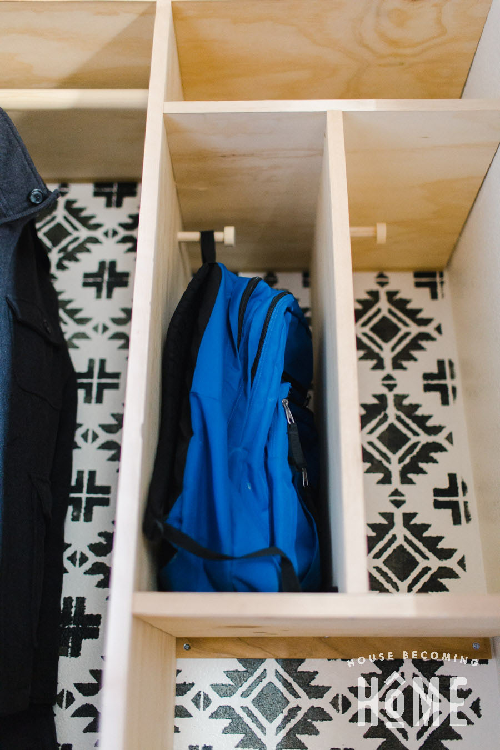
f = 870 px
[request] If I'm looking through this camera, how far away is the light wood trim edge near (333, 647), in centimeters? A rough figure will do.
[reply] It's 123 cm away.
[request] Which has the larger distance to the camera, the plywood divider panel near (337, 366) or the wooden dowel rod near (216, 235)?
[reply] The wooden dowel rod is deeper.
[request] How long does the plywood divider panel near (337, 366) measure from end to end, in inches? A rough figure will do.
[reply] 24 in or so.
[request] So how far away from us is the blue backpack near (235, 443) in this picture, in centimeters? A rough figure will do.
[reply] It's roughly 114 cm from the lens.
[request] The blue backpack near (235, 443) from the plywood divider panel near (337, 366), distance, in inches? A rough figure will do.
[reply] Around 7 in, point to point.
